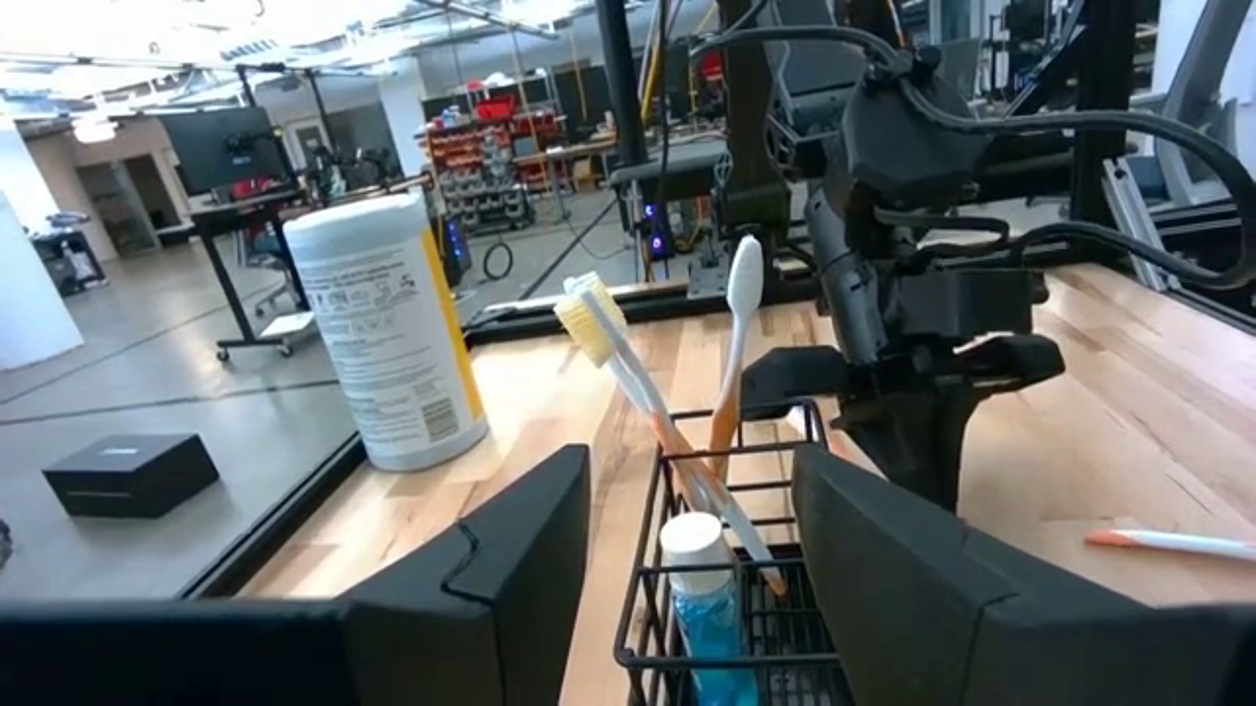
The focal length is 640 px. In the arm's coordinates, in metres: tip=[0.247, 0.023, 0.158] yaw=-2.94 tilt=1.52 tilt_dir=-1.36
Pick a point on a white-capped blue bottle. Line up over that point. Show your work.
White-capped blue bottle: pixel (691, 538)
Going straight down, the gripper lands: below the picture
Error right in the picture ≈ -0.007 m
Error up in the picture ≈ 0.097 m
Picture right, in the arm's axes = (cos(yaw), sin(yaw)) = (cos(-2.94), sin(-2.94)) = (-0.980, -0.200)
Picture up, in the arm's axes = (-sin(yaw), cos(yaw)) = (0.200, -0.980)
Move = error right × picture right + error up × picture up = -0.007 × (-0.980, -0.200) + 0.097 × (0.200, -0.980) = (0.026, -0.094) m
Target = tip + move = (0.247, 0.023) + (0.026, -0.094) = (0.273, -0.071) m
Distance to move = √(0.026² + (-0.094)²) = 0.098 m
Lined up before moving (within 0.02 m)? 0.098 ≥ 0.02, so no
